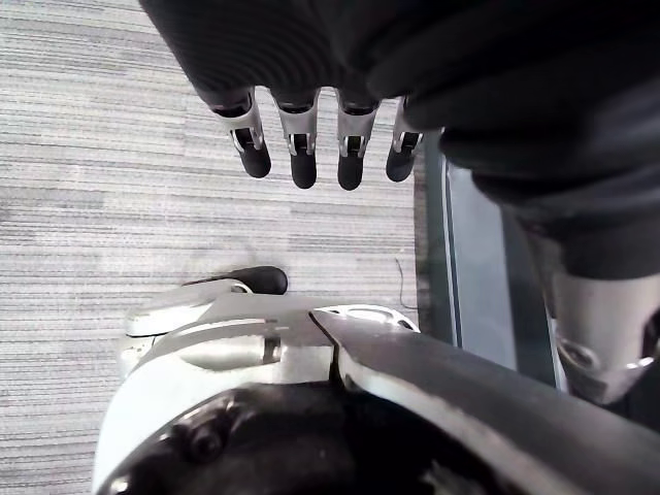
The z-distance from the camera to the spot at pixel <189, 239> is fifty-five centimetres.
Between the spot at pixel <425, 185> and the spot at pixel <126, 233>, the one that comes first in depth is the spot at pixel <126, 233>.
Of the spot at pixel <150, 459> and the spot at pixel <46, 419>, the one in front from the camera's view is the spot at pixel <150, 459>.
